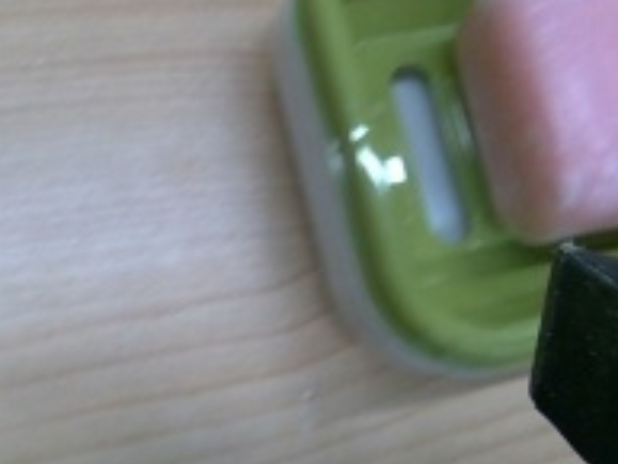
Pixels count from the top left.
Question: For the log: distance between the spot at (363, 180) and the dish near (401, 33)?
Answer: Approximately 46 millimetres.

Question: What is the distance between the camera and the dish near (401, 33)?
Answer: I'd say 164 millimetres.

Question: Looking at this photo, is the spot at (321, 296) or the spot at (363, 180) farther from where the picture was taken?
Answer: The farther one is the spot at (321, 296).

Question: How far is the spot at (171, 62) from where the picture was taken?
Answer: 165 millimetres.

